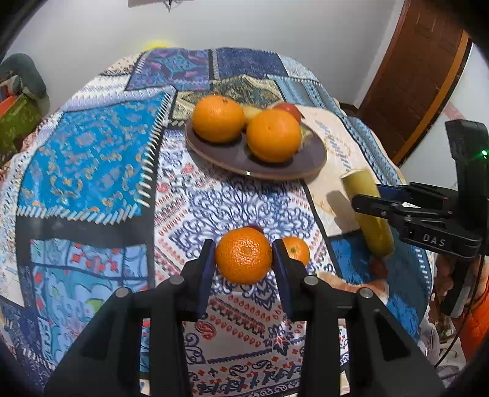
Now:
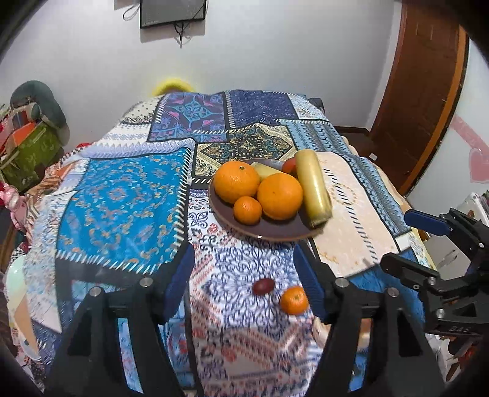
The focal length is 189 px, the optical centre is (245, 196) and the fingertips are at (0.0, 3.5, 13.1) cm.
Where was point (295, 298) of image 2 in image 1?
[291, 250]
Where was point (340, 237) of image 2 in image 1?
[337, 188]
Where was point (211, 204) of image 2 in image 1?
[187, 142]
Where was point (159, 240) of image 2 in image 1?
[124, 182]
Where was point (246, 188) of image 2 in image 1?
[231, 121]
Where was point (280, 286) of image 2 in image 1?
[269, 237]
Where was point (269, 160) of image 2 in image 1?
[256, 106]
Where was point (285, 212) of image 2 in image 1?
[278, 153]
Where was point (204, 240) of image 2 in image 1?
[177, 182]
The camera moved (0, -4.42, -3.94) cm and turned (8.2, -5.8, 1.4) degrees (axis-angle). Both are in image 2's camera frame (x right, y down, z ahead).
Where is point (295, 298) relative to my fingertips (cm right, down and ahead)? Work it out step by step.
Match in image 1: (291, 250)
Lens distortion: too large to triangulate
Depth by eye ≈ 17.4 cm
Right of the camera ≈ 5.3 cm
Down from the camera ≈ 10.7 cm
Offset = (right, down, depth) − fingertips = (5.3, 10.7, 17.4) − (0.0, 3.5, 13.1) = (5.3, 7.2, 4.3) cm
Between the fingers? no
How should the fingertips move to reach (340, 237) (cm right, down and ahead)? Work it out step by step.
Match in image 1: (337, 188)
Lens distortion: too large to triangulate
Depth by eye ≈ 25.6 cm
Right of the camera ≈ 14.5 cm
Down from the camera ≈ 6.1 cm
Offset = (right, down, depth) − fingertips = (14.5, 6.1, 25.6) − (0.0, 3.5, 13.1) = (14.5, 2.6, 12.5) cm
Between the fingers? no
